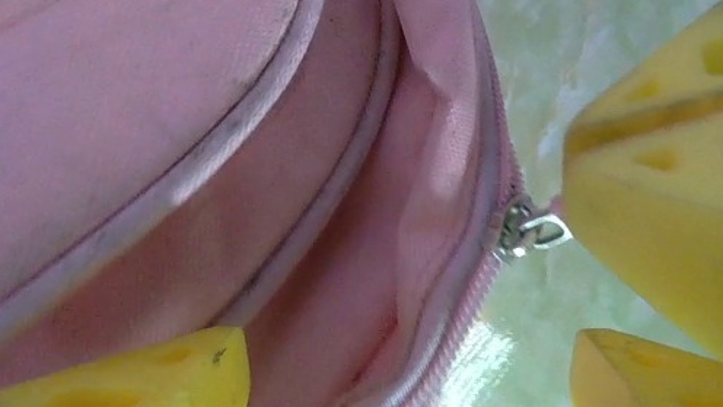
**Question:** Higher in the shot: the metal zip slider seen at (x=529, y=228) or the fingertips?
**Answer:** the metal zip slider seen at (x=529, y=228)

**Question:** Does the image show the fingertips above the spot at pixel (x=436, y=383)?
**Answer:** yes

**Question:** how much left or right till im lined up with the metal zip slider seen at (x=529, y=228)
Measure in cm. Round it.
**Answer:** 2 right

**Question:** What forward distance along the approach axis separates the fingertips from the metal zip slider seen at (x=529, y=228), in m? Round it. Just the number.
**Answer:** 0.02

